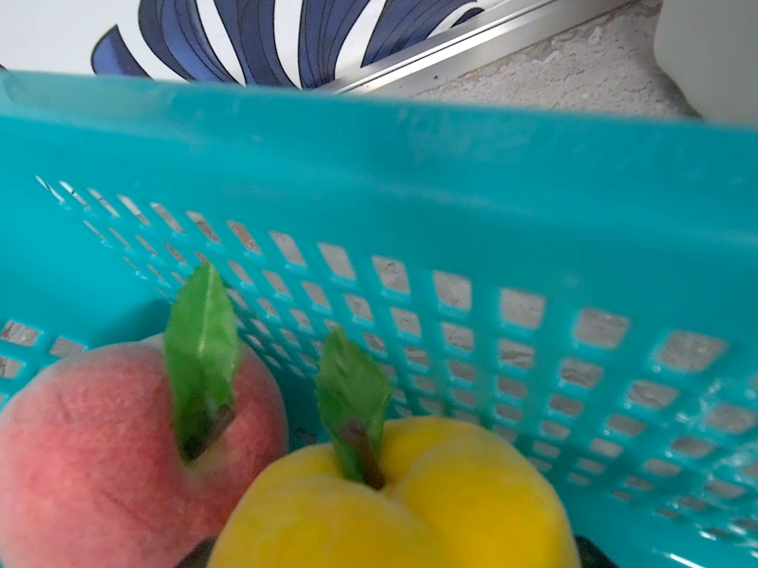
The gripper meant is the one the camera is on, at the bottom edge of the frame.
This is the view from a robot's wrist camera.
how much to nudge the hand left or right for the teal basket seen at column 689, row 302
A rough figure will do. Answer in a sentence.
That's 3 centimetres to the right.
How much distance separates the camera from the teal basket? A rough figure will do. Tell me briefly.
Maybe 4 centimetres.
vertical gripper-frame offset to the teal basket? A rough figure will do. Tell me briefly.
Should be 7 centimetres up.
